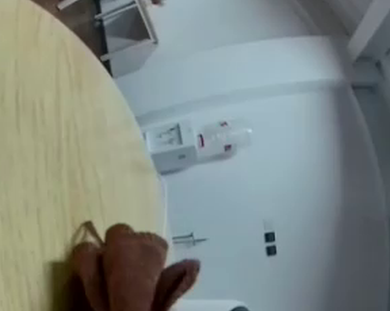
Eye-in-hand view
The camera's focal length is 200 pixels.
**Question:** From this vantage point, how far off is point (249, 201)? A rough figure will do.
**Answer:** 175 centimeters.

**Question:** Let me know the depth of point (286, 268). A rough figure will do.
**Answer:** 157 centimeters.

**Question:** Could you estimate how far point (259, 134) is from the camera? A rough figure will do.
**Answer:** 189 centimeters.

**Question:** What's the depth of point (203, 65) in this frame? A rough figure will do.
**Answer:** 189 centimeters.

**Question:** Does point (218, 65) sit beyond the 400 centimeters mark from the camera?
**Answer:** Nope.

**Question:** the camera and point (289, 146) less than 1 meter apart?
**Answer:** Nope.

